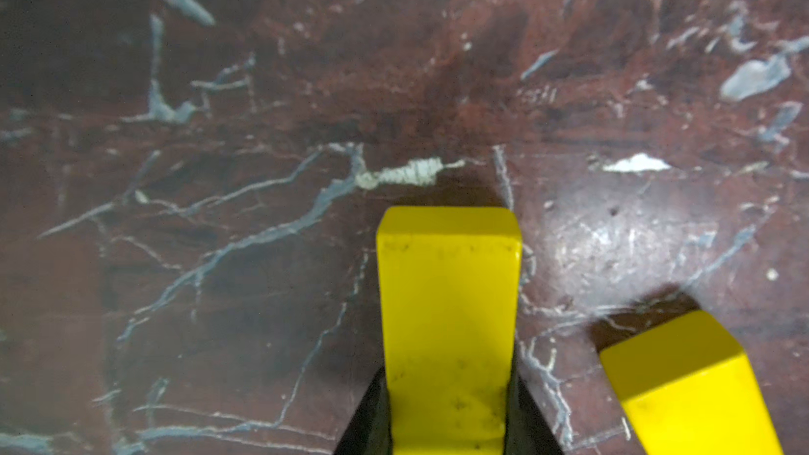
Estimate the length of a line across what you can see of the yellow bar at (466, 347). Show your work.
Actual size ≈ 2.9 cm
Edge pixels: (384, 347), (513, 347)
Size in pixels = 513 − 384 = 129 px
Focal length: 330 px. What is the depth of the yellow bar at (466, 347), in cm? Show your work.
Distance = focal length × actual size / size in pixels = 330 × 2.9 / 129 = 7.4 cm
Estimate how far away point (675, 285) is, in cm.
8.5
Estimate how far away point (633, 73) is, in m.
0.069
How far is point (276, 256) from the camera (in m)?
0.084
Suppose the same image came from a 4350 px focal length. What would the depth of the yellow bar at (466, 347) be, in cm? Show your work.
Distance = focal length × actual size / size in pixels = 4350 × 2.9 / 129 = 97.8 cm
